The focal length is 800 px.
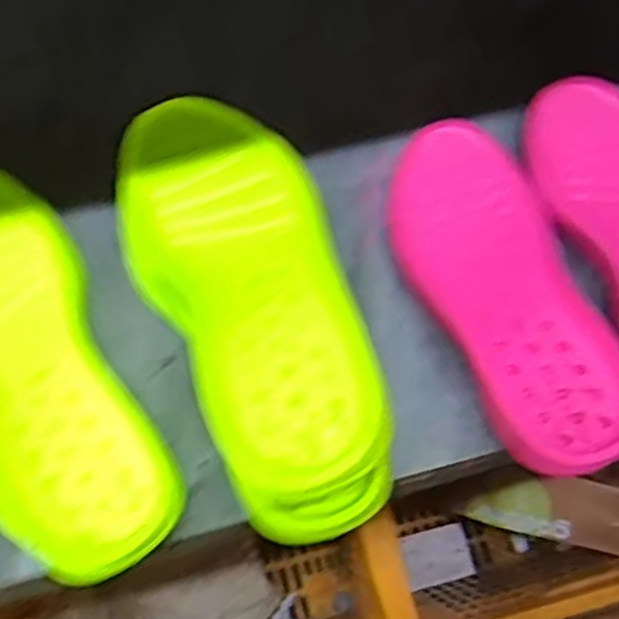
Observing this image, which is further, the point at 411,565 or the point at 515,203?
the point at 411,565

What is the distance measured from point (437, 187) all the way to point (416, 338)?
0.101 m

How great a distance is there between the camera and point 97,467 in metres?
0.433

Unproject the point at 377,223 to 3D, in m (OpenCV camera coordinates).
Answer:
(0.044, -0.054, 0.523)

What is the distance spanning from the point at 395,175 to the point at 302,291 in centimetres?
12.9

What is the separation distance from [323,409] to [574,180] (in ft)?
0.850

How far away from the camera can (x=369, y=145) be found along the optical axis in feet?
1.901

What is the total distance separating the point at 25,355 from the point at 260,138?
7.56 inches

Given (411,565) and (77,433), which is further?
(411,565)

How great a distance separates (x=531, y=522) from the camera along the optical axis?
1.121 metres

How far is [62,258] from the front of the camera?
516 mm

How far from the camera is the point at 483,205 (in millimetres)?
521

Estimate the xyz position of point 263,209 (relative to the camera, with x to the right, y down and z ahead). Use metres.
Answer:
(-0.027, -0.058, 0.493)

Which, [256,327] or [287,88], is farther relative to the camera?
[287,88]

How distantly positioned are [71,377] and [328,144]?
0.257 metres

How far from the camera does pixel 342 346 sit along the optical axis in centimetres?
41.7

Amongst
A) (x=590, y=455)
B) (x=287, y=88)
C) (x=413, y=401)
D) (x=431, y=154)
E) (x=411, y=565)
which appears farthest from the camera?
(x=411, y=565)

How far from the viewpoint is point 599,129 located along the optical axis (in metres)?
0.539

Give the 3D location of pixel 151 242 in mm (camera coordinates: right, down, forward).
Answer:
(-96, -39, 501)

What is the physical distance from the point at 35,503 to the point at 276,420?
5.42 inches

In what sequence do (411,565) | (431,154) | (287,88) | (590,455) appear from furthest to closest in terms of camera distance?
1. (411,565)
2. (287,88)
3. (431,154)
4. (590,455)

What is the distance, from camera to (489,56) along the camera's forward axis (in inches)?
25.08

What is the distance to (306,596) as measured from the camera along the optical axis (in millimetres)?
1195
